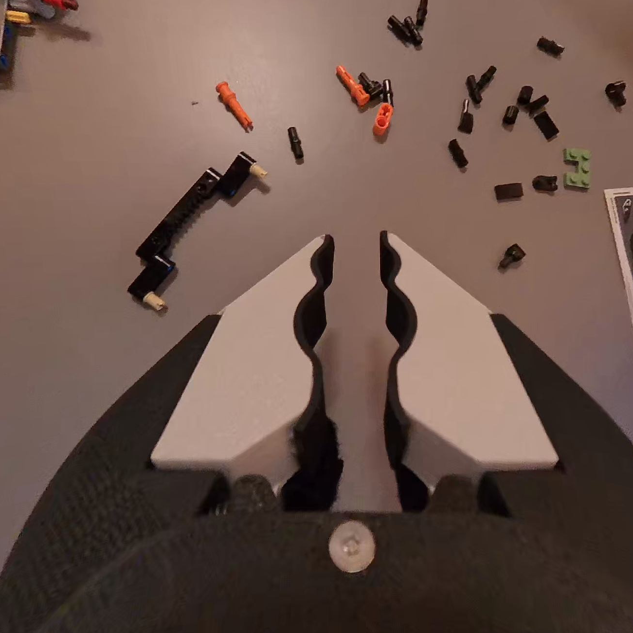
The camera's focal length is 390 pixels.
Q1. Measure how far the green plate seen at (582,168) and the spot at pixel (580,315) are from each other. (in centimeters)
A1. 8.8 centimeters.

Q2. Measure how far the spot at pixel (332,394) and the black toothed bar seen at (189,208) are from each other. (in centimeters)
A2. 11.4 centimeters.

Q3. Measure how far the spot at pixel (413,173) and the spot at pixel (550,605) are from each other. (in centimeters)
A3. 20.0 centimeters.

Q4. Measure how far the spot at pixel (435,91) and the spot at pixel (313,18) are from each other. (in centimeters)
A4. 8.0 centimeters.

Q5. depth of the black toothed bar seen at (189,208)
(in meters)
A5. 0.193 meters.

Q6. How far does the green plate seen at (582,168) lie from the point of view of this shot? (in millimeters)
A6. 209 millimeters.

